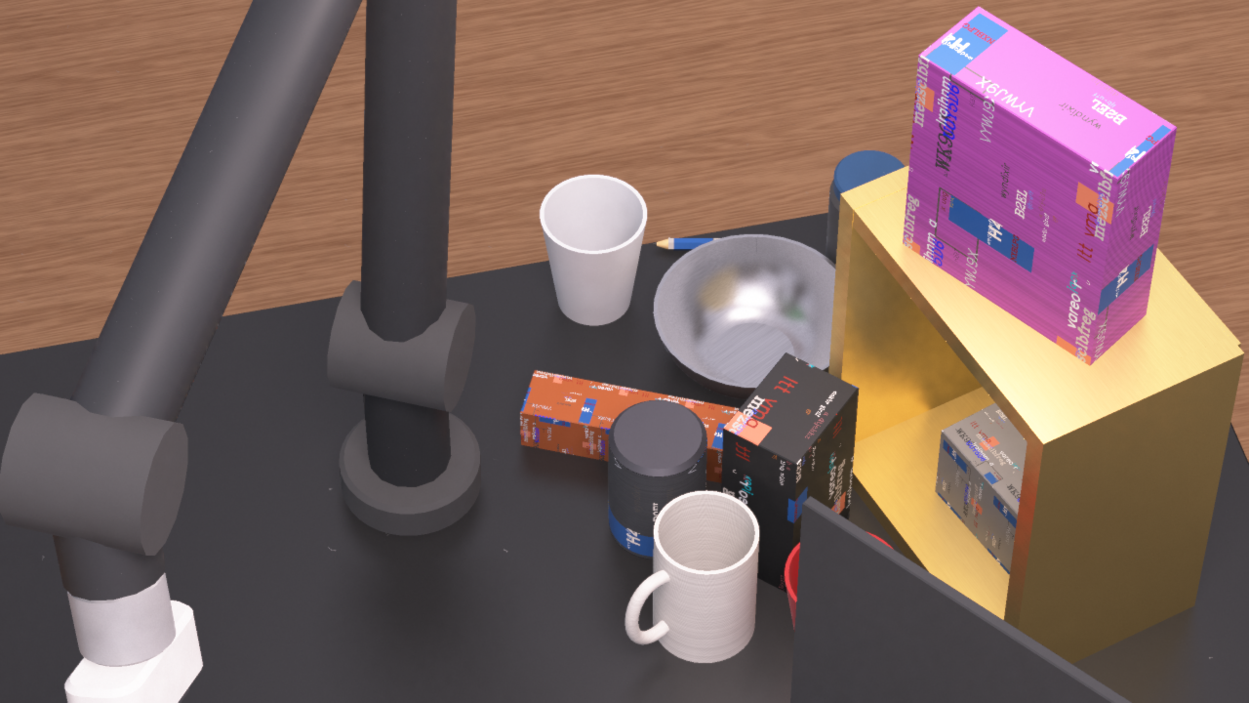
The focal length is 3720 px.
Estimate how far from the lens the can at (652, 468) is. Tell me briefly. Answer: 276 cm from the camera.
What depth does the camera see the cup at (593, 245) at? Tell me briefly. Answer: Close to 301 cm.
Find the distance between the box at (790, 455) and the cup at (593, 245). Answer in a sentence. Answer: My estimate is 38 cm.
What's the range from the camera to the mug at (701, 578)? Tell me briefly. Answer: Around 270 cm.
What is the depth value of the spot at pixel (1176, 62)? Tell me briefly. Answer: Looks like 449 cm.
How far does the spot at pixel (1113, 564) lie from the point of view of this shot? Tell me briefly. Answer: Estimated at 270 cm.
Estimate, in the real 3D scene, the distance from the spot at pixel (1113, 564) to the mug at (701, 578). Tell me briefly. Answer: Close to 30 cm.
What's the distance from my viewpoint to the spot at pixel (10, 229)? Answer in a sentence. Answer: That's 431 cm.
